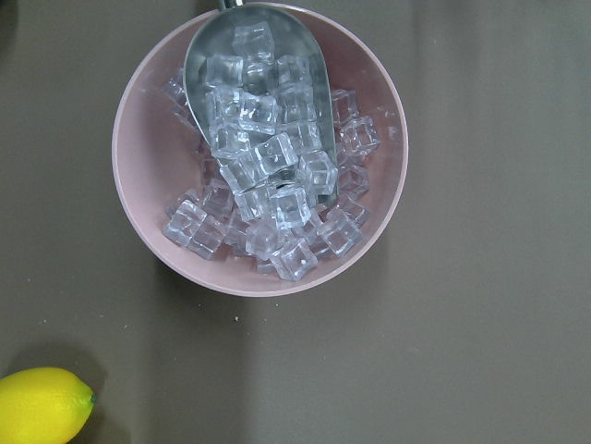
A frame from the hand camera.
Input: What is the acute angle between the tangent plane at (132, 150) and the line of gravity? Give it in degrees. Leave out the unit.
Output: 15
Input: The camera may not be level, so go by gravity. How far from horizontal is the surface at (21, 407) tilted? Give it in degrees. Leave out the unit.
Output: 19
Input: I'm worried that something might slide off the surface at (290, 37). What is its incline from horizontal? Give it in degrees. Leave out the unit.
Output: 34
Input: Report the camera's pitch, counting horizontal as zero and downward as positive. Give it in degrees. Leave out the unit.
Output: 87
